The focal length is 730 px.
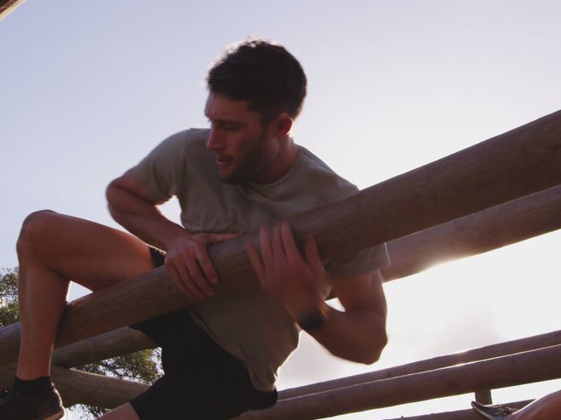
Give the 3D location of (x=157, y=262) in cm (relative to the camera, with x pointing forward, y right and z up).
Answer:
(264, -45, -19)

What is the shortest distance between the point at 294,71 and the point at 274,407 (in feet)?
11.0

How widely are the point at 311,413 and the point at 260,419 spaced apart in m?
0.49

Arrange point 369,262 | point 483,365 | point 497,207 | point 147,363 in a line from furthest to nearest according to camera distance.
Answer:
point 147,363 → point 483,365 → point 497,207 → point 369,262

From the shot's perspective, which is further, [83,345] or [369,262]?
[83,345]

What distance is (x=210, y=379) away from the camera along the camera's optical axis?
8.10 ft

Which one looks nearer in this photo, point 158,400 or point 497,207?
point 158,400

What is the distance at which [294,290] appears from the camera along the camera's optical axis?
1933 mm

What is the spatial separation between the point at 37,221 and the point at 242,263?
80cm

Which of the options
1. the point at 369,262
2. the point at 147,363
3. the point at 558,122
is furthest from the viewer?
the point at 147,363

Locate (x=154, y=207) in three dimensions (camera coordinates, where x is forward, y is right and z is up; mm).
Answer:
(2514, -440, 8)

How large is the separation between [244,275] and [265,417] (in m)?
3.58

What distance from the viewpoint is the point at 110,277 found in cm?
251

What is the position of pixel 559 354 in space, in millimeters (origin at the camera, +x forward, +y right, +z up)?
(4199, 1550, -806)

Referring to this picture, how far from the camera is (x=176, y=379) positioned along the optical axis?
2.47 meters

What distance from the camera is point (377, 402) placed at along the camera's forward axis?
4867 millimetres

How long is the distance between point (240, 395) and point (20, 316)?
33.4 inches

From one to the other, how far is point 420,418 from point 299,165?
195 inches

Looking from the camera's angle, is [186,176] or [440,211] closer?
[440,211]

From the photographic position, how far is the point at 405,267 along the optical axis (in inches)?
149

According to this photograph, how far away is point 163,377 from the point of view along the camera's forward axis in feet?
8.23

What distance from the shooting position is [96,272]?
2492mm

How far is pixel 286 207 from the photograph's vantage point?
237 cm
